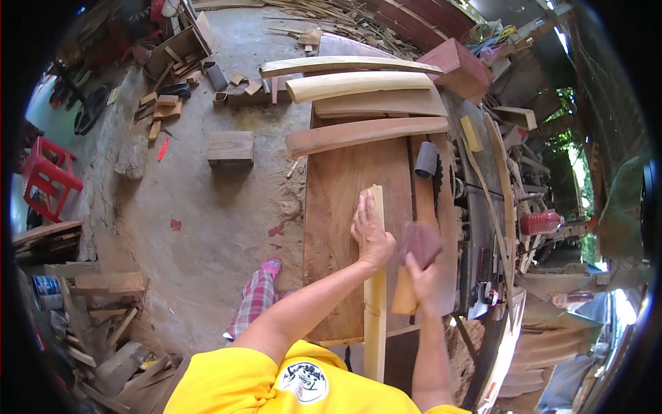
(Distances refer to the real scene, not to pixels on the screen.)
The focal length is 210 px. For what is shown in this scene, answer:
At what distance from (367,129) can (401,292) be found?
15.39 inches

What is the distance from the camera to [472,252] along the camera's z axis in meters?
0.72

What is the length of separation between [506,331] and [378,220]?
154.8 centimetres

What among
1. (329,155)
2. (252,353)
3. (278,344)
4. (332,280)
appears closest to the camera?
(252,353)

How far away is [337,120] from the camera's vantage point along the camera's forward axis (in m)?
0.50

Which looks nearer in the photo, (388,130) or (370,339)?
(370,339)

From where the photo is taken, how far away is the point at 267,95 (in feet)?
4.33

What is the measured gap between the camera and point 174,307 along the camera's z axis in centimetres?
96.6

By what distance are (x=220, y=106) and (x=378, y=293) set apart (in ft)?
5.16

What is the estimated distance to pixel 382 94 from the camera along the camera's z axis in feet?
1.79

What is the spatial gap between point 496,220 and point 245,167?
1419 millimetres

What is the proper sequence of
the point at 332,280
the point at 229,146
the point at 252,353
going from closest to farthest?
the point at 252,353, the point at 332,280, the point at 229,146

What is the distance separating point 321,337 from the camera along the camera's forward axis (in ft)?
1.36

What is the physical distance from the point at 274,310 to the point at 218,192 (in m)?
1.12

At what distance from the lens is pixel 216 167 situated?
1.18 meters

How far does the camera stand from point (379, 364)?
38.1 centimetres

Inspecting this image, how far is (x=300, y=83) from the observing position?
423 millimetres

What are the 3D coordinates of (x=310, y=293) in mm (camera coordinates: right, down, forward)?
(-39, 128, 316)

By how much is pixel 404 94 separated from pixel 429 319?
0.64 m

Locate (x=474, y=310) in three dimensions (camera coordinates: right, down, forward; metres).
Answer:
(0.589, 0.416, 0.680)

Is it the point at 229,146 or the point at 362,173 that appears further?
the point at 229,146

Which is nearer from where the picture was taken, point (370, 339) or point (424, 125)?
point (370, 339)

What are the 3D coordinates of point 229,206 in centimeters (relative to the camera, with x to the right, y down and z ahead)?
(-65.0, -3.5, 118.4)
